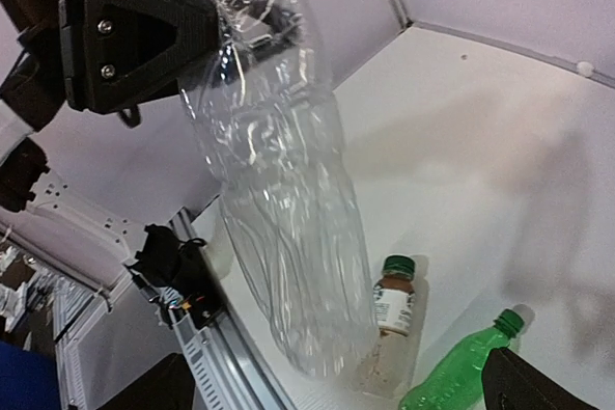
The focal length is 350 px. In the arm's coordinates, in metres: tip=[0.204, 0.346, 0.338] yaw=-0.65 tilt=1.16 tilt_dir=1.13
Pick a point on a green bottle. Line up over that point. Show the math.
Green bottle: at (431, 408)
Spot straight below the gripper: (457, 409)
Error right in the image ≈ -0.025 m
Error up in the image ≈ 0.005 m
Image right, in the arm's axes = (cos(yaw), sin(yaw)) = (cos(-0.65), sin(-0.65)) = (0.796, -0.605)
Image up, in the arm's axes = (-sin(yaw), cos(yaw)) = (0.605, 0.796)
Move = error right × image right + error up × image up = -0.025 × (0.796, -0.605) + 0.005 × (0.605, 0.796) = (-0.017, 0.019) m
Goal = tip + move = (0.204, 0.346) + (-0.017, 0.019) = (0.187, 0.365) m
Length of the move = √((-0.017)² + 0.019²) = 0.025 m
Lined up already (within 0.02 m)? 0.025 ≥ 0.02, so no
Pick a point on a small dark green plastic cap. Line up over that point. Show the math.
Small dark green plastic cap: at (397, 264)
Spot straight below the gripper: (457, 409)
Error right in the image ≈ -0.047 m
Error up in the image ≈ 0.182 m
Image right, in the arm's axes = (cos(yaw), sin(yaw)) = (cos(-0.65), sin(-0.65)) = (0.796, -0.605)
Image up, in the arm's axes = (-sin(yaw), cos(yaw)) = (0.605, 0.796)
Move = error right × image right + error up × image up = -0.047 × (0.796, -0.605) + 0.182 × (0.605, 0.796) = (0.073, 0.173) m
Goal = tip + move = (0.204, 0.346) + (0.073, 0.173) = (0.277, 0.519) m
Length of the move = √(0.073² + 0.173²) = 0.188 m
Lined up already (within 0.02 m)? 0.188 ≥ 0.02, so no
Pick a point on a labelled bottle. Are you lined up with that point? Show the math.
Labelled bottle: at (381, 373)
Spot straight below the gripper: (457, 409)
Error right in the image ≈ -0.077 m
Error up in the image ≈ 0.051 m
Image right, in the arm's axes = (cos(yaw), sin(yaw)) = (cos(-0.65), sin(-0.65)) = (0.796, -0.605)
Image up, in the arm's axes = (-sin(yaw), cos(yaw)) = (0.605, 0.796)
Move = error right × image right + error up × image up = -0.077 × (0.796, -0.605) + 0.051 × (0.605, 0.796) = (-0.030, 0.087) m
Goal = tip + move = (0.204, 0.346) + (-0.030, 0.087) = (0.174, 0.433) m
Length of the move = √((-0.030)² + 0.087²) = 0.092 m
Lined up (within 0.02 m)? 0.092 ≥ 0.02, so no
